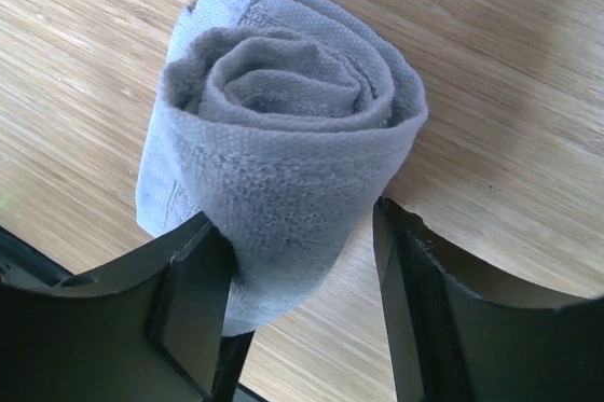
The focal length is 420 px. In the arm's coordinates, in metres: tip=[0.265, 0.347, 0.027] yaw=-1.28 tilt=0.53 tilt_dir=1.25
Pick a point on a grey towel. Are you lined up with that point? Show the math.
Grey towel: pixel (297, 69)
Going straight down, the gripper lands at: (304, 203)
Offset right in the picture ~ 0.001 m
Offset up in the picture ~ 0.052 m
Picture right, in the arm's axes = (cos(yaw), sin(yaw)) = (cos(-1.28), sin(-1.28)) = (0.287, -0.958)
Picture up, in the arm's axes = (-sin(yaw), cos(yaw)) = (0.958, 0.287)
Move = offset right * picture right + offset up * picture up = 0.001 * (0.287, -0.958) + 0.052 * (0.958, 0.287) = (0.050, 0.014) m
New position = tip + move = (0.265, 0.347) + (0.050, 0.014) = (0.315, 0.361) m
Distance to move = sqrt(0.050**2 + 0.014**2) = 0.052 m
Lined up (within 0.02 m)? 0.052 >= 0.02, so no
